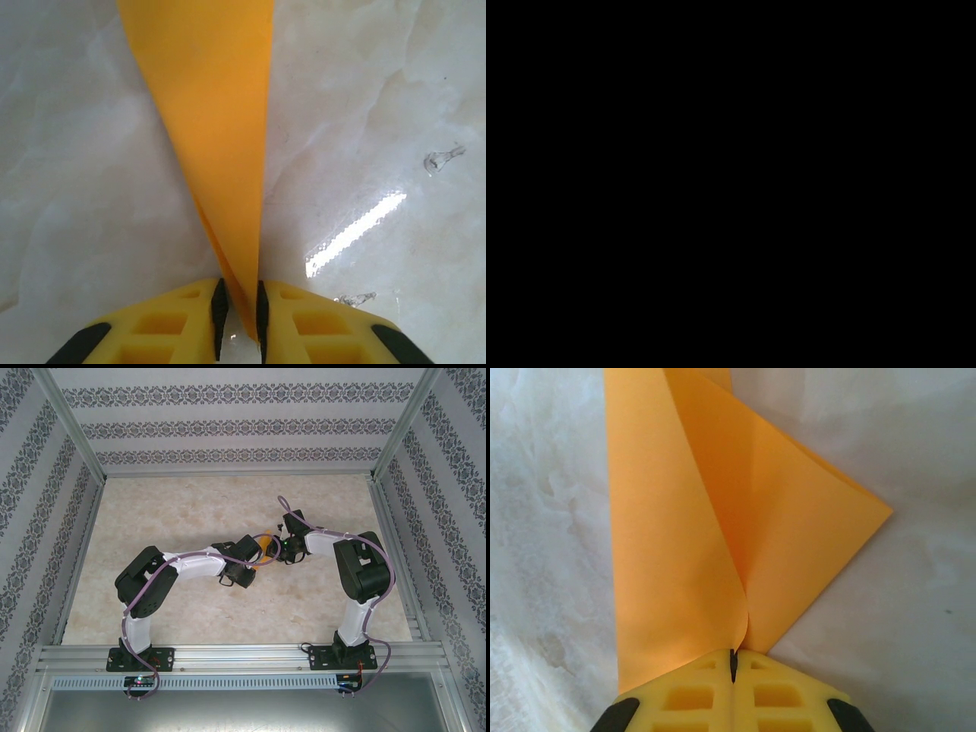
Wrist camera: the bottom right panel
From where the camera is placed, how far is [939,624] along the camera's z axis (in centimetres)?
6.0

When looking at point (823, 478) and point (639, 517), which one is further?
point (639, 517)

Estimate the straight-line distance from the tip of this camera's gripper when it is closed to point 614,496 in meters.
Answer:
0.070

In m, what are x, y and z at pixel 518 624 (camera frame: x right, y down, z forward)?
(-0.156, 0.052, 0.215)

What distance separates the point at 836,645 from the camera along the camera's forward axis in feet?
0.246

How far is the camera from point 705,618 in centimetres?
9.6

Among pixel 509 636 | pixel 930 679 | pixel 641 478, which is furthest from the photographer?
pixel 509 636

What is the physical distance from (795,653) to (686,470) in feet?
0.194

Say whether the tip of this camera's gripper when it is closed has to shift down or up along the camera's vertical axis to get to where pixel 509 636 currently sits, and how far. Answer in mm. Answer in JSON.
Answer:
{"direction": "down", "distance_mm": 31}

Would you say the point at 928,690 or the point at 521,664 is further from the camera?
the point at 521,664

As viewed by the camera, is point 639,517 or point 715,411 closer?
point 715,411

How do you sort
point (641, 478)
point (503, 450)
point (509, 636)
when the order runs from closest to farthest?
point (641, 478) < point (503, 450) < point (509, 636)

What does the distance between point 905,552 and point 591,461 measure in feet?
0.357

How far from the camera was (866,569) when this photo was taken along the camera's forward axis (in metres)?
0.066

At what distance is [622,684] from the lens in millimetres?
136

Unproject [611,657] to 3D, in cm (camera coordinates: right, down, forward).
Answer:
(-6.0, 5.2, 14.6)

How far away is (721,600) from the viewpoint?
9.0 centimetres

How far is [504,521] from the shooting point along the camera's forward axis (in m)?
0.179

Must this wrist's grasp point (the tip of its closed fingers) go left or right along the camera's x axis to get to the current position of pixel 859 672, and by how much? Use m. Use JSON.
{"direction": "right", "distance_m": 0.031}

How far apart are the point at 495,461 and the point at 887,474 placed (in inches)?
7.68

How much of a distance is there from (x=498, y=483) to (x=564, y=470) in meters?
0.077

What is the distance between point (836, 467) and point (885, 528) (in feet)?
0.053

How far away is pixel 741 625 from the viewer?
0.088 m

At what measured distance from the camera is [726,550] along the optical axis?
84 millimetres

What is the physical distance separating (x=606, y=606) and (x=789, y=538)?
99mm

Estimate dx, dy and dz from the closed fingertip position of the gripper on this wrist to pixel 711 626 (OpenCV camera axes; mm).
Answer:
(-8, -12, 2)

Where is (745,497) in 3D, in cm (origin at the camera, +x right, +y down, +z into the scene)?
(0.3, -1.4, 7.6)
